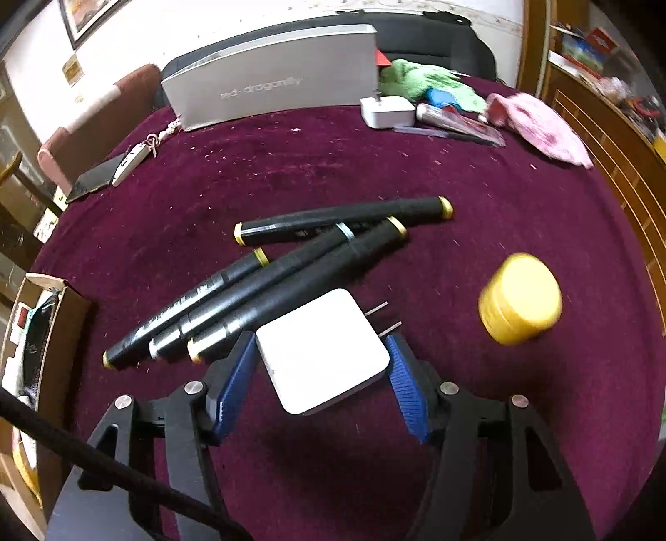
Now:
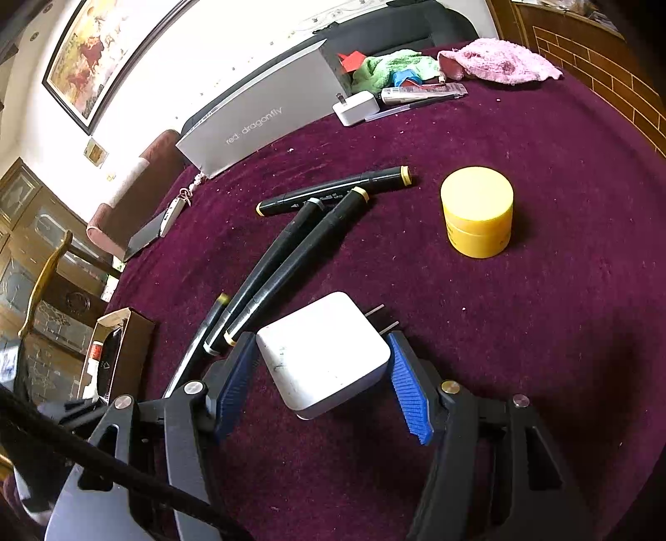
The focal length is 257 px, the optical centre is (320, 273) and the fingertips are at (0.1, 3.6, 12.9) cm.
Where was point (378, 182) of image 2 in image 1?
[415, 215]
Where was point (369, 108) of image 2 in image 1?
[403, 119]
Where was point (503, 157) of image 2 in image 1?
[532, 234]
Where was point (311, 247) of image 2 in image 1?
[329, 273]
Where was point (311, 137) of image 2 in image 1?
[323, 123]
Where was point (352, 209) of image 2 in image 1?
[386, 243]
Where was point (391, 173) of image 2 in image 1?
[429, 209]
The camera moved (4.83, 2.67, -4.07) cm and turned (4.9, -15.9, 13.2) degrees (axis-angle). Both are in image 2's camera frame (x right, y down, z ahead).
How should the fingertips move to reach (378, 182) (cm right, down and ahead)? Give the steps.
Match in image 1: (415, 215)
Lens distortion: small
With the camera's turn undone = (415, 215) rotated by (-4.9, 15.9, -13.2) degrees = (488, 199)
Parallax in x = 488 − 378 = 110 px
Pixels from centre = 488 − 320 = 168 px
Depth = (focal length × move right − pixels from centre × move ahead) / parallax = (257 × 4.83 − 168 × (-4.07)) / 110 = (1241.31 − (-683.76)) / 110 = 1925.07 / 110 = 17.5 cm
Right of the camera ≈ 4.2 cm
Down from the camera ≈ -6.6 cm
From the fingertips = (right, down, depth) − fingertips = (4.2, -6.6, 17.5) − (0.1, 3.6, 12.9) = (4.1, -10.2, 4.6) cm
Would the fingertips close on that exact spot? no
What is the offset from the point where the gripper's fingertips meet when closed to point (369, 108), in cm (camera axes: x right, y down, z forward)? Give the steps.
Match in image 1: (403, 119)
Lens distortion: noticeable, but triangulation still works here
With the camera's turn undone = (403, 119) rotated by (-4.9, 15.9, -13.2) degrees = (444, 108)
Parallax in x = 444 − 369 = 75 px
Pixels from centre = 444 − 320 = 124 px
Depth = (focal length × move right − pixels from centre × move ahead) / parallax = (257 × 4.83 − 124 × (-4.07)) / 75 = (1241.31 − (-504.68)) / 75 = 1745.99 / 75 = 23.3 cm
Right of the camera ≈ 5.3 cm
Down from the camera ≈ -17.8 cm
From the fingertips = (right, down, depth) − fingertips = (5.3, -17.8, 23.3) − (0.1, 3.6, 12.9) = (5.2, -21.4, 10.4) cm
Would the fingertips close on that exact spot? no
